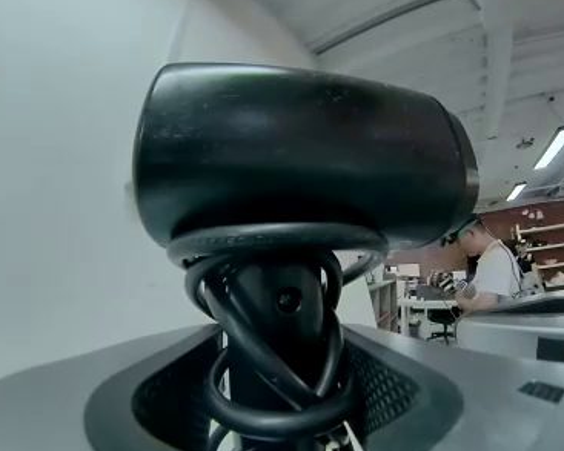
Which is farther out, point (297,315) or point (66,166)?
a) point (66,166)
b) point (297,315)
a
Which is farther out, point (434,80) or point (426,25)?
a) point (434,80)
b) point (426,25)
a
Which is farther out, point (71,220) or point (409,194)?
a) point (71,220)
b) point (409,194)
a
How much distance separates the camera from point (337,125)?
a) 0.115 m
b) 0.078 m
b
